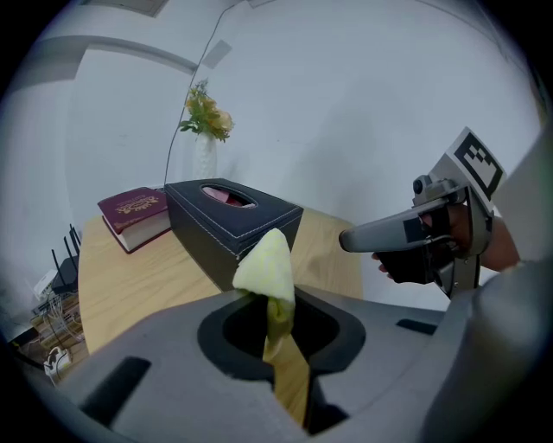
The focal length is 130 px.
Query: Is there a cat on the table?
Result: No, there is no cat.
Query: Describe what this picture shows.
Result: A gripper holds a pale yellow cloth near a wooden table with a black tissue box, a dark red book and a white vase of flowers, while a hand holds another gripper device on the right.
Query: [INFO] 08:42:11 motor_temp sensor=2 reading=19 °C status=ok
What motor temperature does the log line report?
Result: The log line reports a motor temperature of 19 °C.
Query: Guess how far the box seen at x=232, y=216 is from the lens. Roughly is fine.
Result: The distance between the lens and the box seen at x=232, y=216 is 5 inches.
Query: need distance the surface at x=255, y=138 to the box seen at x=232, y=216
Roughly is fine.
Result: The distance separating the surface at x=255, y=138 and the box seen at x=232, y=216 is roughly 22 inches.
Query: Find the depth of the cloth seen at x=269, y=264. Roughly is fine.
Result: In camera coordinates, the cloth seen at x=269, y=264 has a depth of 3 inches.
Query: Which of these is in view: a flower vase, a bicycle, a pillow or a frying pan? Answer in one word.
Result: Vase
